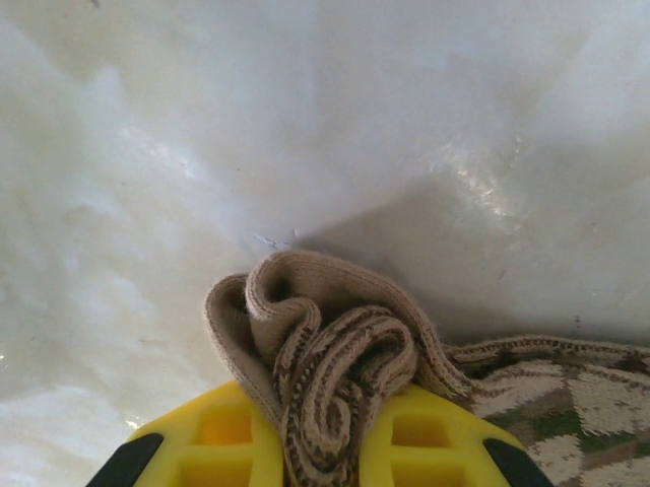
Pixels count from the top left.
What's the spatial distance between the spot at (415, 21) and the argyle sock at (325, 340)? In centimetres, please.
Straight-line distance, the spot at (415, 21) to the argyle sock at (325, 340): 5.7 cm.
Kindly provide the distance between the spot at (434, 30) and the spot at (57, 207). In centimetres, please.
The spot at (434, 30) and the spot at (57, 207) sit about 7.7 cm from each other.
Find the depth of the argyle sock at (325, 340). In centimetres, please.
Measured from the camera, the argyle sock at (325, 340) is 7.6 cm away.
